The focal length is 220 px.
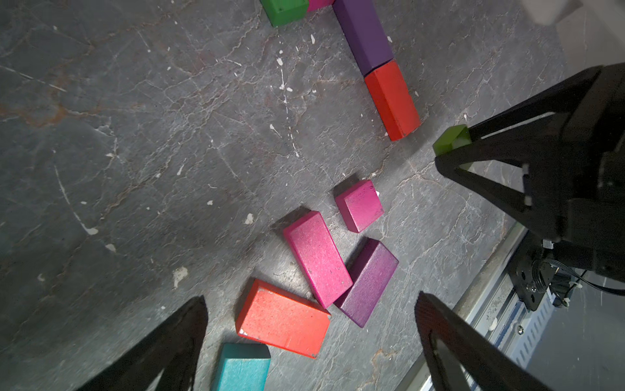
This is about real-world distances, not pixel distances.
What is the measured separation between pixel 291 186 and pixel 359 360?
15.1cm

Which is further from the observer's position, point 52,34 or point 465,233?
point 465,233

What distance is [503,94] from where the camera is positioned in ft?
0.97

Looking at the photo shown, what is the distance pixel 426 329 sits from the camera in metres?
0.09

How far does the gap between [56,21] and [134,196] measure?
9.6 cm

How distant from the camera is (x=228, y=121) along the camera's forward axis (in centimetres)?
15.2

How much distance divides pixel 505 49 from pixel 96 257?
47.8 centimetres

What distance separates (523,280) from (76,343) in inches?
16.71

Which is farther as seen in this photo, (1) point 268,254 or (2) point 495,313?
(2) point 495,313

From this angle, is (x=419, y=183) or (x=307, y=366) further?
(x=419, y=183)

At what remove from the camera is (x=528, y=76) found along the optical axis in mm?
326

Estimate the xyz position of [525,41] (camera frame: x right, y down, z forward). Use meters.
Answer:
(0.320, -0.204, 0.326)

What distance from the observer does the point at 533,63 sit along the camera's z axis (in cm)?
33.2

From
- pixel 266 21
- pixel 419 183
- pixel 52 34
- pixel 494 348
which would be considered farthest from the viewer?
pixel 419 183

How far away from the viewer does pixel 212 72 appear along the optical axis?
5.86 inches

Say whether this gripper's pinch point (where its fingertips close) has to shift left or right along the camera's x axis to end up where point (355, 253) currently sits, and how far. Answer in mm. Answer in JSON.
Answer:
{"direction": "right", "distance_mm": 38}

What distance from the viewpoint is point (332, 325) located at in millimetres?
178

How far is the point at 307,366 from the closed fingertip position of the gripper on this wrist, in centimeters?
10.6

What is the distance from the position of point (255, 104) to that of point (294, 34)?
0.07 metres

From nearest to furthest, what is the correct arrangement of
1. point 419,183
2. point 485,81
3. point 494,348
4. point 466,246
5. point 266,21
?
point 494,348 → point 266,21 → point 419,183 → point 466,246 → point 485,81

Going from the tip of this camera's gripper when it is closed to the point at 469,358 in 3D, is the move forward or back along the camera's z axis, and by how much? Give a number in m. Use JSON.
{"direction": "back", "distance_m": 0.029}

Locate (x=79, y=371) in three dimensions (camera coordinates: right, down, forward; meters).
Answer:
(-0.123, 0.092, 0.116)

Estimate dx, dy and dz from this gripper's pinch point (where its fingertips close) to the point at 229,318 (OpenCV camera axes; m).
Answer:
(-0.055, 0.033, 0.052)

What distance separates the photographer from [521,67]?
0.32 metres

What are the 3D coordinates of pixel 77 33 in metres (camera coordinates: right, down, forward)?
(-0.131, -0.080, 0.121)

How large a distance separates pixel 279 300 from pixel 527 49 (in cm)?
47.0

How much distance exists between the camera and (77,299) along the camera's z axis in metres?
0.12
